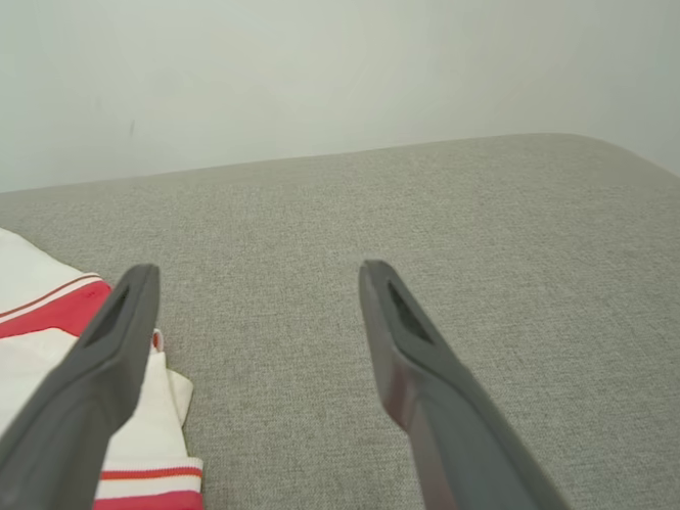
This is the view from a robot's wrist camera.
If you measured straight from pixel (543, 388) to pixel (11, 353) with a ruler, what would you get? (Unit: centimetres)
That's roughly 23.7 centimetres.
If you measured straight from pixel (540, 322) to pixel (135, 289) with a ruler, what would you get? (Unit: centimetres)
That's roughly 21.8 centimetres.
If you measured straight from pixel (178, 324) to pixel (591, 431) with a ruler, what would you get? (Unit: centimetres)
That's roughly 19.6 centimetres.
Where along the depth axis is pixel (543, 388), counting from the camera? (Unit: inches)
It's roughly 9.0 inches from the lens.
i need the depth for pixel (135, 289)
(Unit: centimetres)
Roughly 9.6 centimetres from the viewpoint.
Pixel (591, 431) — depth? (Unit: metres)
Estimated at 0.211 metres.
